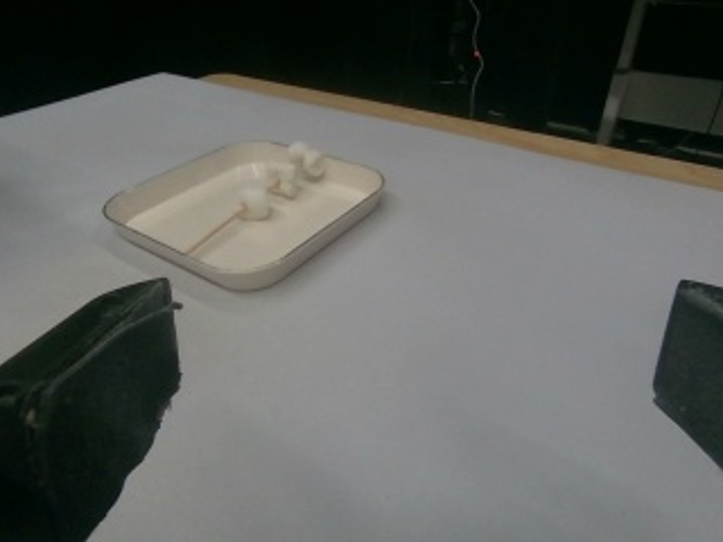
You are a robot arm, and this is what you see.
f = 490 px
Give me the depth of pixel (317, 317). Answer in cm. About 25.5cm
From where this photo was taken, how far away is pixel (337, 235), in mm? About 312mm
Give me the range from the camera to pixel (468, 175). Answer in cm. About 38.8cm
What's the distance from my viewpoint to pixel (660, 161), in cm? About 43.4cm
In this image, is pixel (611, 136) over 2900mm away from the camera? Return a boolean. False
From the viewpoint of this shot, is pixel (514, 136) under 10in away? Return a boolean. False
